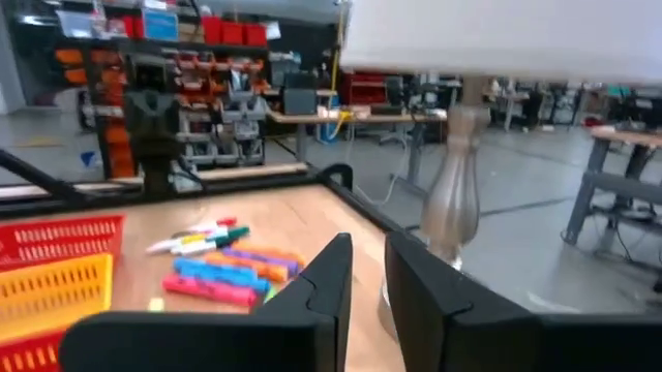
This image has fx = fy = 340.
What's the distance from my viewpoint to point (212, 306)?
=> Around 40.0 cm
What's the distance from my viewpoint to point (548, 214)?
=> Around 296.9 cm
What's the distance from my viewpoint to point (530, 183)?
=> Around 375.4 cm
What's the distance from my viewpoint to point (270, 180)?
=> Around 79.8 cm
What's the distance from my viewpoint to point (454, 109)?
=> Around 32.8 cm
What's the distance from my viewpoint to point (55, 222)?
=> Around 46.8 cm
